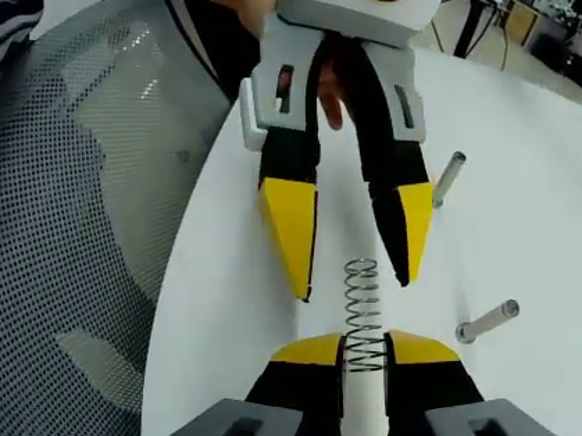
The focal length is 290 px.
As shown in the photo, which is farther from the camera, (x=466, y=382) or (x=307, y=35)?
(x=307, y=35)

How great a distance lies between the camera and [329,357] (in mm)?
88

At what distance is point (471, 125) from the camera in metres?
0.321

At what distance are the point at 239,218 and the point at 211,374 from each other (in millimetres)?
120

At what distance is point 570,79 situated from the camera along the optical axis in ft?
8.212

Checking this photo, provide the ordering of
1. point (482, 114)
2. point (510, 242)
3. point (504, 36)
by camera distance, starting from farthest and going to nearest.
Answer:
point (504, 36), point (482, 114), point (510, 242)

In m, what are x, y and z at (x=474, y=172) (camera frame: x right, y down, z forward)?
(0.193, -0.048, 0.267)

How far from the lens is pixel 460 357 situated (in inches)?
6.38

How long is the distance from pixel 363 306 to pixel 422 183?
3.89 inches

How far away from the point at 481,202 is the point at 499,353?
15.1 cm

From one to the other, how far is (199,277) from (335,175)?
5.72 inches

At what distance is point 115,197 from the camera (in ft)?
0.669

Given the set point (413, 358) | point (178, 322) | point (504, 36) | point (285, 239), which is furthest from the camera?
point (504, 36)

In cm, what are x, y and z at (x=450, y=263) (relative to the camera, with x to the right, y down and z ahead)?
(12.4, 3.7, 20.6)

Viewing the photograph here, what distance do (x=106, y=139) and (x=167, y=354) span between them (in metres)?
0.163

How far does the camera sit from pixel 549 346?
15.3 cm

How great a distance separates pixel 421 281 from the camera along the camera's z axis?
199mm

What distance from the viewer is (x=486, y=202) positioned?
244 mm

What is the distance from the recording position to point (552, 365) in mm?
143

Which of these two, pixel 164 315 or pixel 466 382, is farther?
pixel 164 315

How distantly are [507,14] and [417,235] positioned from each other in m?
5.175

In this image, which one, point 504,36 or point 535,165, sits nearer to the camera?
point 535,165

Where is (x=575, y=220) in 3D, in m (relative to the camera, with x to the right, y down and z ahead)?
(0.335, 0.007, 0.229)
